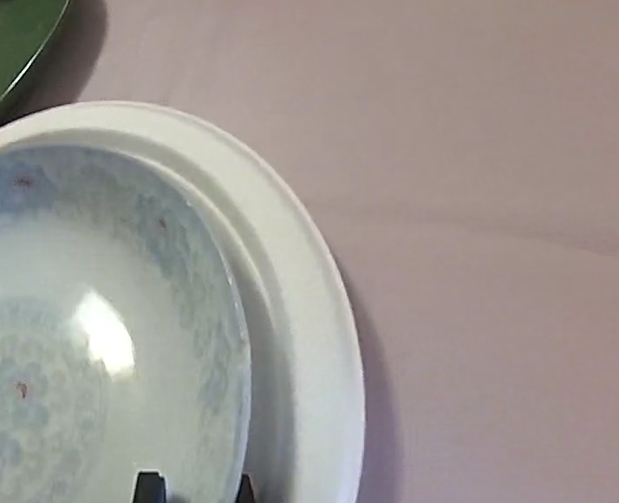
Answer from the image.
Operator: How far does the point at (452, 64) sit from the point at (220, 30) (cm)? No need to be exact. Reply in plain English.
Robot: The distance is about 9 cm.
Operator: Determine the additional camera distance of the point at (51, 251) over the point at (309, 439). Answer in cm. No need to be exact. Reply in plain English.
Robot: I'd say 4 cm.
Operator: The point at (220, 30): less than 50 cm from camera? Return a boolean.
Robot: True
